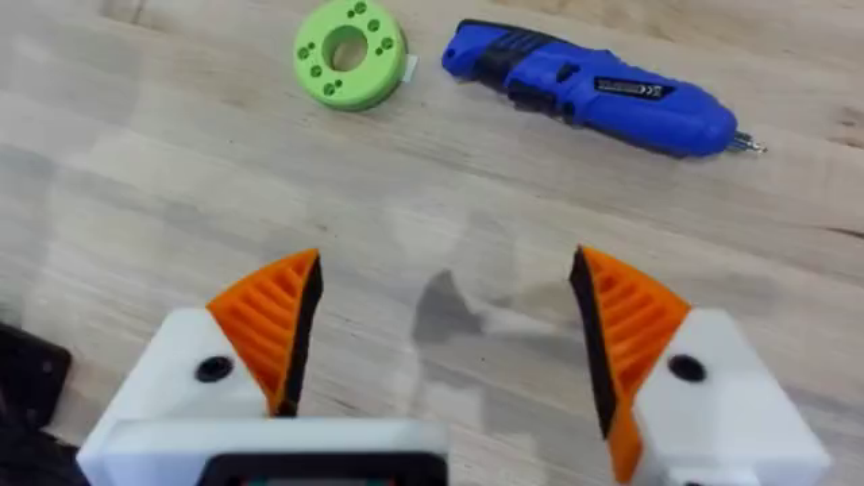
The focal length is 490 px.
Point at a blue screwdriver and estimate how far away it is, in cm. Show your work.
Position in the image: (571, 81)
Edges: (448, 43), (752, 138)
Apparent size = sqrt((752 - 448)^2 + (138 - 43)^2) = 318 px
Physical size: about 22.5 cm
Depth = focal length * physical size / apparent size = 490 * 22.5 / 318 = 34.7 cm
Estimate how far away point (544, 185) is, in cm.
37.3
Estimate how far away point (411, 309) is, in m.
0.382
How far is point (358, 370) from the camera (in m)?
0.385
